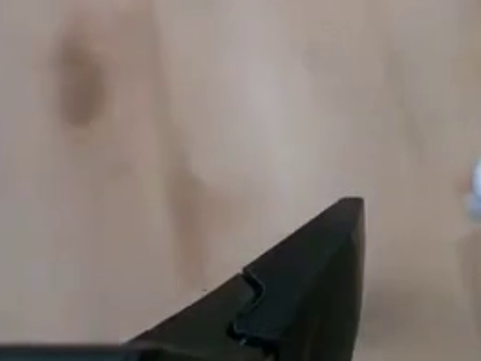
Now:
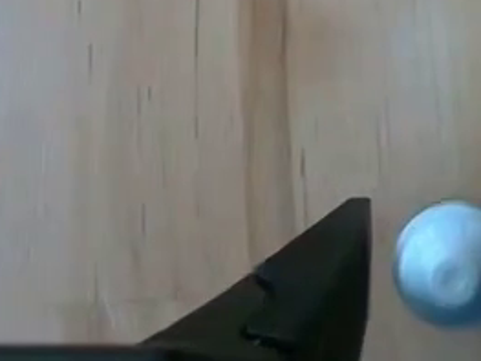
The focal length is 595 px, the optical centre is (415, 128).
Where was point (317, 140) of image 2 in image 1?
[223, 268]
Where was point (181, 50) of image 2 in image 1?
[130, 226]
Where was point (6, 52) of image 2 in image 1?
[7, 245]
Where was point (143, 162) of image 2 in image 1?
[112, 301]
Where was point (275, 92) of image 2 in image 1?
[194, 243]
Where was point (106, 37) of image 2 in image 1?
[78, 225]
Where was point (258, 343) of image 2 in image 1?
on the gripper
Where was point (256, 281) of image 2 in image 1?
on the gripper
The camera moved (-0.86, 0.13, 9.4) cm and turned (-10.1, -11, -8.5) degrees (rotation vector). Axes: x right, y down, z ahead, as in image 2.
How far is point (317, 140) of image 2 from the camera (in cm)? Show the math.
Match in image 1: (223, 268)
Lens distortion: small
Without the rotation = (223, 268) rotated by (10.1, 11, 8.5) degrees = (336, 137)
Shift in x = 336 - 317 = 19 px
Pixels from centre = 336 - 415 = -79 px
Depth = (focal length · move right - pixels from centre · move ahead) / shift = (595 · (-0.86) - (-79) · 9.4) / 19 = (-511.7 - (-742.6)) / 19 = 230.9 / 19 = 12.2 cm
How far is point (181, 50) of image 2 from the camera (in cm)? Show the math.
Match in image 1: (130, 226)
Lens distortion: small
Without the rotation = (130, 226) rotated by (10.1, 11, 8.5) degrees = (259, 86)
Shift in x = 259 - 181 = 78 px
Pixels from centre = 259 - 415 = -156 px
Depth = (focal length · move right - pixels from centre · move ahead) / shift = (595 · (-0.86) - (-156) · 9.4) / 78 = (-511.7 - (-1466.4)) / 78 = 954.7 / 78 = 12.2 cm
